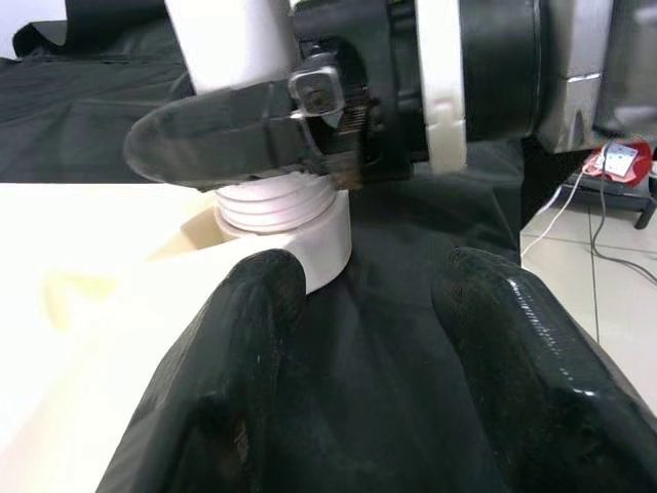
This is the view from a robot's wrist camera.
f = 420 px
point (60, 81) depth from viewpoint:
0.377 meters
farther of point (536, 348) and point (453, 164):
point (453, 164)
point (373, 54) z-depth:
0.096 meters
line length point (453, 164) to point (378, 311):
0.063 meters
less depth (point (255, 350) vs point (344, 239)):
point (255, 350)
